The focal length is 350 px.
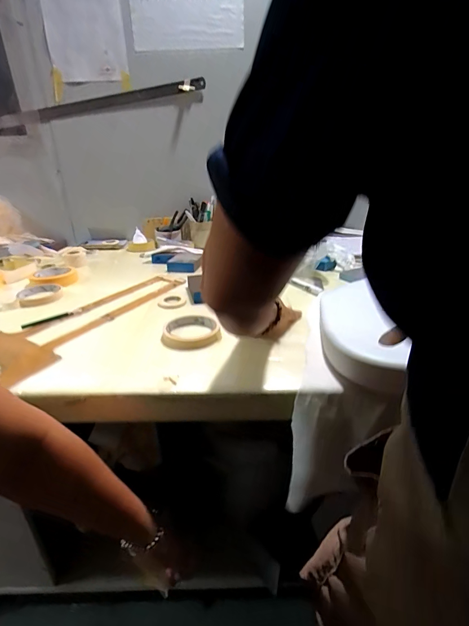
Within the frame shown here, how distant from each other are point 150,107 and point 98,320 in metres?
0.721

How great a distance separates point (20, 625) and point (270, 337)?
0.914 metres

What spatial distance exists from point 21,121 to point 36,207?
261 mm

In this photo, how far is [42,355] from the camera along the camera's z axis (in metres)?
0.506

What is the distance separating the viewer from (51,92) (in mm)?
1000

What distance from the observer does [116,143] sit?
1079mm

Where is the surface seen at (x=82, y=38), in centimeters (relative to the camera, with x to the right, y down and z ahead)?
(-42.3, -76.1, 97.0)

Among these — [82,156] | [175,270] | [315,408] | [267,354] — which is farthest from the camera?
[82,156]

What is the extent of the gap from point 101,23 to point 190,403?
1.070 m

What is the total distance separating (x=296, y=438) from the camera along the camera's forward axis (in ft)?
1.453

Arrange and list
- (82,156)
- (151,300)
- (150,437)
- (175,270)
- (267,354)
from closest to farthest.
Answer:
(267,354), (151,300), (150,437), (175,270), (82,156)

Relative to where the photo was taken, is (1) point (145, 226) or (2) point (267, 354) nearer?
(2) point (267, 354)

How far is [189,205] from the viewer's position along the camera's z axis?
3.522 ft

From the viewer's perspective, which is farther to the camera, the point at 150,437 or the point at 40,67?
the point at 40,67

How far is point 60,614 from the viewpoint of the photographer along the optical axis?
835 mm

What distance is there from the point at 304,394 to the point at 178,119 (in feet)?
2.968

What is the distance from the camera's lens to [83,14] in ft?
3.104

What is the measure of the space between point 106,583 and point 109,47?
1378mm

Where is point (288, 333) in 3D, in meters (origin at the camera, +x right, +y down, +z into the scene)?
(0.085, 0.032, 0.549)

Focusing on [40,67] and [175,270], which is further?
[40,67]

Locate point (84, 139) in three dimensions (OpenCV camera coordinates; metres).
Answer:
(-0.462, -0.533, 1.074)

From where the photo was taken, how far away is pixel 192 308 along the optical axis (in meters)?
0.667

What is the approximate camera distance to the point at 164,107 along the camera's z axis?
0.994 m
